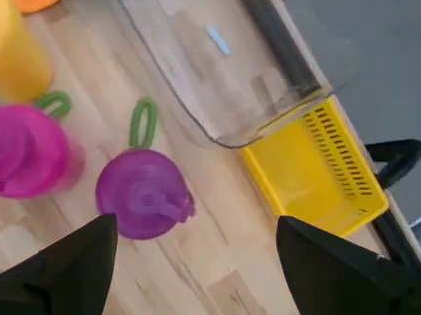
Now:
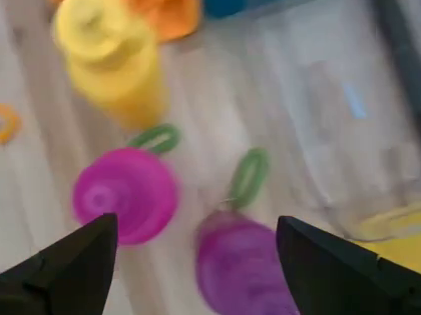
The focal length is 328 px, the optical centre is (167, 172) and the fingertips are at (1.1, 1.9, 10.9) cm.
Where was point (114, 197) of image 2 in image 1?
out of view
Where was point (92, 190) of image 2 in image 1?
out of view
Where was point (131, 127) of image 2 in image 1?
[17, 95]
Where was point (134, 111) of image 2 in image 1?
[11, 75]
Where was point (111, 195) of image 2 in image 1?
out of view
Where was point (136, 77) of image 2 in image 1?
out of view
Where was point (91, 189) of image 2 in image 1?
out of view
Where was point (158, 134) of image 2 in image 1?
[51, 102]
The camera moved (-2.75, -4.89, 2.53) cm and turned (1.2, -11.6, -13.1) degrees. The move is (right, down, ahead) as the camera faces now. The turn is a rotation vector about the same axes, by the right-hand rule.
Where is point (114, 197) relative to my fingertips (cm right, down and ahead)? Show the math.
In image 1: out of view, so can't triangulate
Estimated depth ≈ 17.6 cm
Right of the camera = (x − centre x) × depth / focal length = (114 − 167) × 17.6 / 328 = -2.8 cm
Down from the camera = (y − centre y) × depth / focal length = (197 − 172) × 17.6 / 328 = 1.3 cm
From the fingertips = (right, down, depth) − fingertips = (-2.8, 1.3, 17.6) − (1.1, 1.9, 10.9) = (-3.9, -0.6, 6.7) cm
Between the fingers? no
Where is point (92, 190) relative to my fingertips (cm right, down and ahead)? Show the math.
In image 1: out of view, so can't triangulate
Estimated depth ≈ 17.5 cm
Right of the camera = (x − centre x) × depth / focal length = (92 − 167) × 17.5 / 328 = -4.0 cm
Down from the camera = (y − centre y) × depth / focal length = (190 − 172) × 17.5 / 328 = 1.0 cm
From the fingertips = (right, down, depth) − fingertips = (-4.0, 1.0, 17.5) − (1.1, 1.9, 10.9) = (-5.1, -0.9, 6.6) cm
Between the fingers? no
